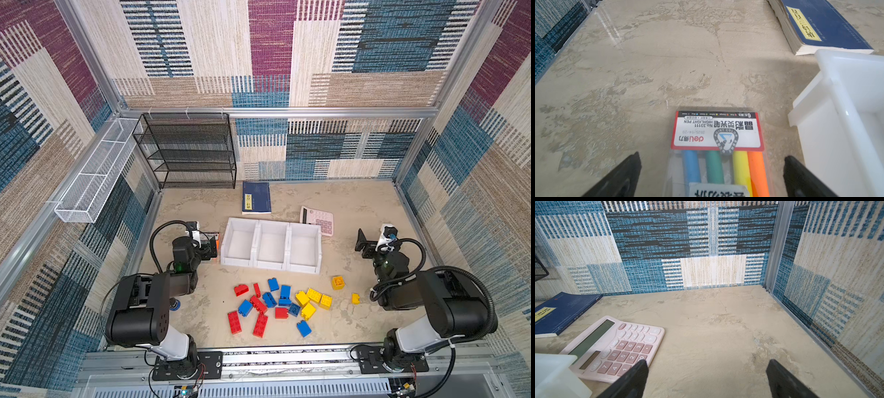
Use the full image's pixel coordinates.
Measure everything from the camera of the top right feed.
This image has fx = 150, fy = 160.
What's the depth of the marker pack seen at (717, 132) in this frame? Approx. 0.153 m
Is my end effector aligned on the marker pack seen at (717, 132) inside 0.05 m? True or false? True
